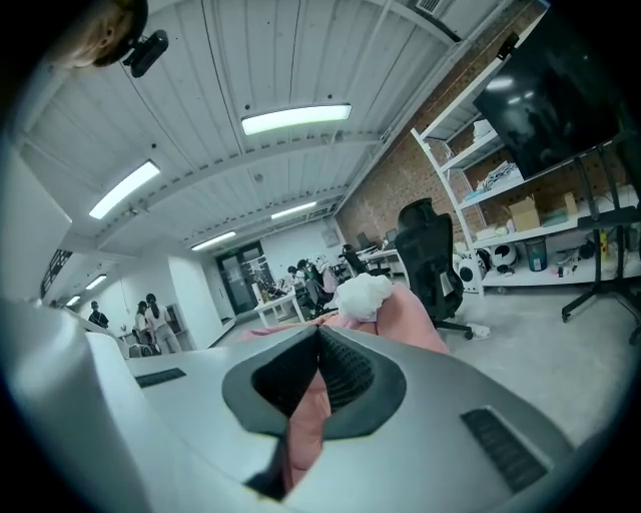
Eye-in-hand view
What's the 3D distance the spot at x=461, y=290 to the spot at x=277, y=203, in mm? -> 3956 mm or so.
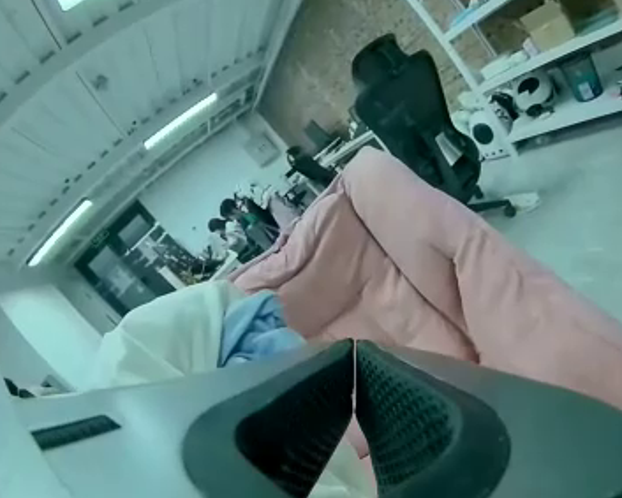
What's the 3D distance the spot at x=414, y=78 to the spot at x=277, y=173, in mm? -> 4080 mm or so.
